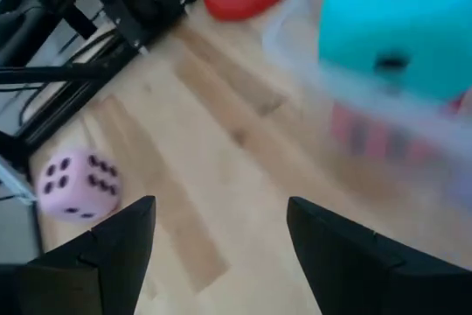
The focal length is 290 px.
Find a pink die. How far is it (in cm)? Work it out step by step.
Position in the image: (79, 183)
Opposite edges: (36, 185), (120, 185)
Size in pixels = 120 - 36 = 84 px
True size ≈ 10.6 cm
Distance = focal length · true size / size in pixels = 290 · 10.6 / 84 = 36.6 cm
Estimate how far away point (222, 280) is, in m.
0.292
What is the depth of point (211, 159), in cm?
35.6
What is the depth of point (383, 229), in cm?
24.5
